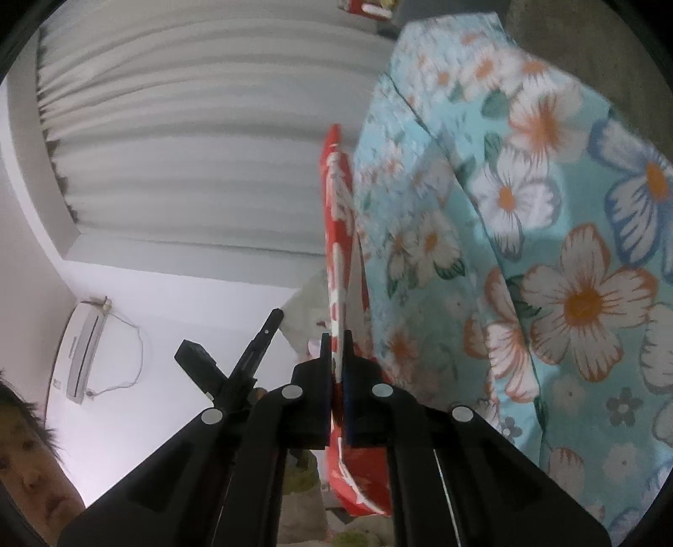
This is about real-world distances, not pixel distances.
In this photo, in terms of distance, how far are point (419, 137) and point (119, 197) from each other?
170.5cm

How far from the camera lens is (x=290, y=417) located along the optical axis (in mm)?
70

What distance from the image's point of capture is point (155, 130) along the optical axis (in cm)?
90.2

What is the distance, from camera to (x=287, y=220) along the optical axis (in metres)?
1.477

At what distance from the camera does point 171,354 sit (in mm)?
1515

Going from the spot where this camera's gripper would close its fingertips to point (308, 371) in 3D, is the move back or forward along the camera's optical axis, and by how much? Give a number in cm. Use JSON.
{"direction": "back", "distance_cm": 3.7}

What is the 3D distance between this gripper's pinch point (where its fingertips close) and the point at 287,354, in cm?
172.5

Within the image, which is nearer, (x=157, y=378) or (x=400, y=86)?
(x=400, y=86)

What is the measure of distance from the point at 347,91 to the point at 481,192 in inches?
42.16

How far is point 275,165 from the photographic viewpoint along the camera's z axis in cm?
120.7

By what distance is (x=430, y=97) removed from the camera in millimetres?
204

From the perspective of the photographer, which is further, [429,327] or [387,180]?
[387,180]

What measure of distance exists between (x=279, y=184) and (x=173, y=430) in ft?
5.544

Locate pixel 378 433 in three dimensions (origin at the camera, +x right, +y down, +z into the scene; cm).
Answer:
(1.3, 4.5, 6.5)

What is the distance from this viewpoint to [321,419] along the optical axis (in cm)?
7.0

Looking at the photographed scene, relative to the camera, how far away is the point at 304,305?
321mm

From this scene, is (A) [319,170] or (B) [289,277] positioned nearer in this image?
(A) [319,170]

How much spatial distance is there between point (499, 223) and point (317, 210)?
1.377 meters

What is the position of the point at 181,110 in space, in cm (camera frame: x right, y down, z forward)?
(-71.4, -78.6, 86.2)

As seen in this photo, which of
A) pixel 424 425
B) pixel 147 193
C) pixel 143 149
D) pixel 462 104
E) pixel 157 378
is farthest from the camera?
pixel 157 378

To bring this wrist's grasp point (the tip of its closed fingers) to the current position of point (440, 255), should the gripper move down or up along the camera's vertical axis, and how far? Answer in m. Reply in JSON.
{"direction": "up", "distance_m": 0.054}

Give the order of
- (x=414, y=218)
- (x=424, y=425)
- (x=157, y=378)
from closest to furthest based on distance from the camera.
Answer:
(x=424, y=425)
(x=414, y=218)
(x=157, y=378)

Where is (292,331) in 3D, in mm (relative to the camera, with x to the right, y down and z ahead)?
(-53, 67, 319)

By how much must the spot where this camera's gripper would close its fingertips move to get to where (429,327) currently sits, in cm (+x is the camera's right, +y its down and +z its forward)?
(7.1, 0.0, 5.6)

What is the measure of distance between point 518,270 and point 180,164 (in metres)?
1.460

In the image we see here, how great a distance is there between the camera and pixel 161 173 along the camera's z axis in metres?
1.102

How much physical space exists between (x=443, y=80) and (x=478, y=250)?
0.177 meters
